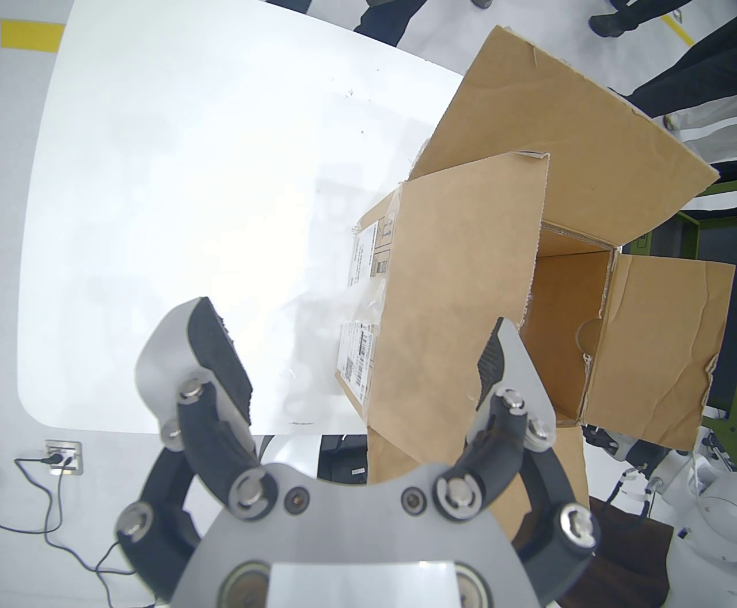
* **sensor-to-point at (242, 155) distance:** 35.5 cm
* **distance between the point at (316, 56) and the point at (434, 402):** 46.7 cm
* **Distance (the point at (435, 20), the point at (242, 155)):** 136.2 cm
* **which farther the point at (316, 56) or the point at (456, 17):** the point at (456, 17)
